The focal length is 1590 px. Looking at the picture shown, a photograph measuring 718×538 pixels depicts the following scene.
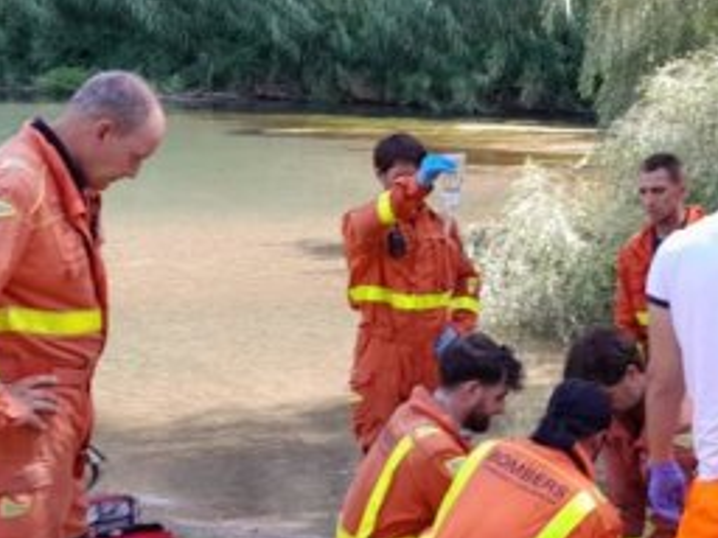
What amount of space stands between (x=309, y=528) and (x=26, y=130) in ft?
12.7

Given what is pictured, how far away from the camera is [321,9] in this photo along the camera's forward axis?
3405cm

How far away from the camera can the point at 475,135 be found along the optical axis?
27.3 meters

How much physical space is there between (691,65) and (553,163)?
10.5 metres

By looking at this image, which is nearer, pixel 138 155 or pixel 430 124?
pixel 138 155

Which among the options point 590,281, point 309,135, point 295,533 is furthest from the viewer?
point 309,135

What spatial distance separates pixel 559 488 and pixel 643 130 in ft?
27.0

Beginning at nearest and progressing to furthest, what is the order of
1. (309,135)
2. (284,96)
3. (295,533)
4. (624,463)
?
1. (624,463)
2. (295,533)
3. (309,135)
4. (284,96)

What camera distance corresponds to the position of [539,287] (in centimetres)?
1145

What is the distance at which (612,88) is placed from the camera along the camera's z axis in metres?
13.9

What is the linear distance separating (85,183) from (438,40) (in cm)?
2833

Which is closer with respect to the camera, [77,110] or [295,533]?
[77,110]

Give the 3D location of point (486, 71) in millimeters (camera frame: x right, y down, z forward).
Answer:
(2535, -3917, 31438)

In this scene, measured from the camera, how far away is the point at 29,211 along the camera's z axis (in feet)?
13.2

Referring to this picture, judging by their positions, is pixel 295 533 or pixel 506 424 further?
pixel 506 424

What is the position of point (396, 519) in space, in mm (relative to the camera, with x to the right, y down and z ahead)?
(111, 733, 4613)

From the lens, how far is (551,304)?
449 inches

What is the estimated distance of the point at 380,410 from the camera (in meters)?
6.60

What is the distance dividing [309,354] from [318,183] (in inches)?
378

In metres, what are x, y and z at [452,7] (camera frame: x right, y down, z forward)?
(1.92, -5.32, 32.27)

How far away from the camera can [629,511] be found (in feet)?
19.2

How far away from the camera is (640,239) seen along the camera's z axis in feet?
20.0

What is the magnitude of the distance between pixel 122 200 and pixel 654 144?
890 cm
